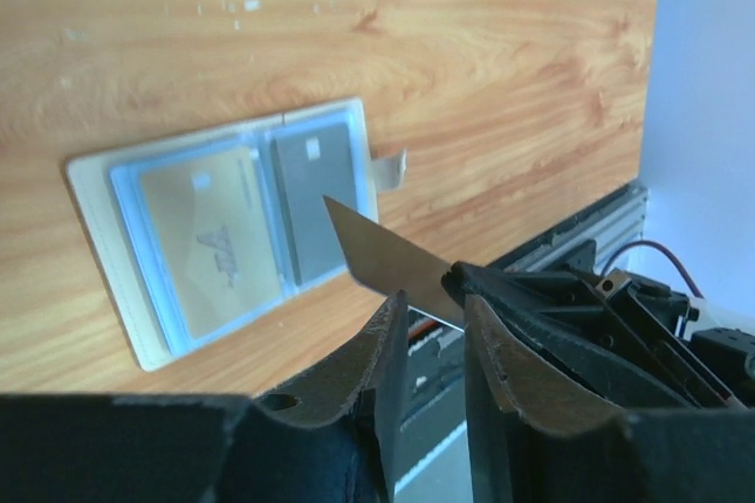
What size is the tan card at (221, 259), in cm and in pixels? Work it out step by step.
Physical size ≈ 8.4 cm
Edge pixels: (193, 159), (238, 317)
Size in the image = sqrt((238 - 193)^2 + (317 - 159)^2) = 164 px
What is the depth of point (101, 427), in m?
0.03
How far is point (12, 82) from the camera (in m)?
0.18
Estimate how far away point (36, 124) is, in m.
0.19
